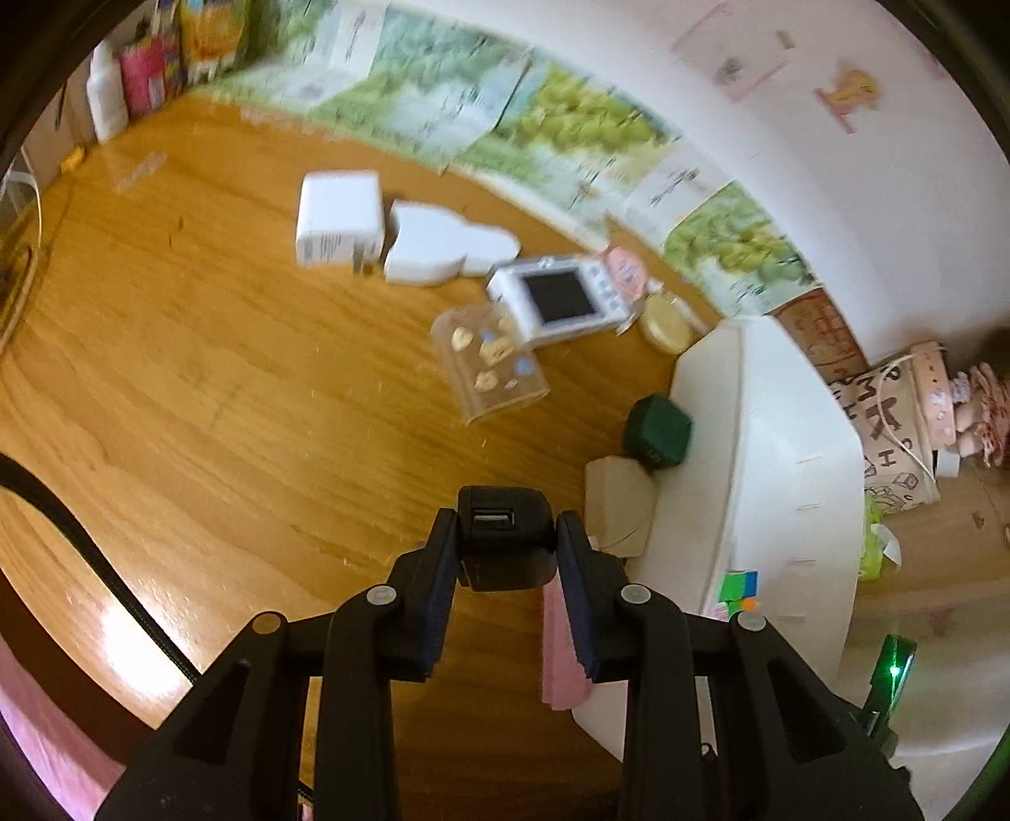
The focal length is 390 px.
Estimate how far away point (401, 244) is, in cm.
21.1
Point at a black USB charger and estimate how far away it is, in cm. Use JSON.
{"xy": [503, 537], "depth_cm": 11.3}
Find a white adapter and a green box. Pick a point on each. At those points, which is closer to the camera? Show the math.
White adapter: pixel (338, 218), depth ≈ 19.0 cm
Green box: pixel (656, 432), depth ≈ 22.2 cm
Depths: 19.0 < 22.2
Closer: white adapter
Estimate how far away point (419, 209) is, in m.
0.224
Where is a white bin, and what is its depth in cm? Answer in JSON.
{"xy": [776, 442], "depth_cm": 33.9}
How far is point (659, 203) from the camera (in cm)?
32.5
